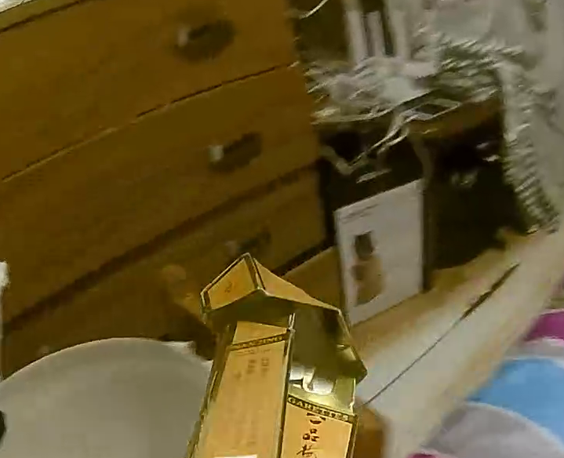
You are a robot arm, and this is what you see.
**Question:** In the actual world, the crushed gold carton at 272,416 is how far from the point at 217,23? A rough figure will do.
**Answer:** 71 cm

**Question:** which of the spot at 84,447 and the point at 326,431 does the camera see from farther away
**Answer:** the spot at 84,447

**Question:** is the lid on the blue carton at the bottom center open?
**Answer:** The lid is open, but the carton is gold-orange, not blue.

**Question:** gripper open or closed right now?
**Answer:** Can't tell, jaws not clearly visible

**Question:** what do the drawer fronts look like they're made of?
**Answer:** They look like wood.

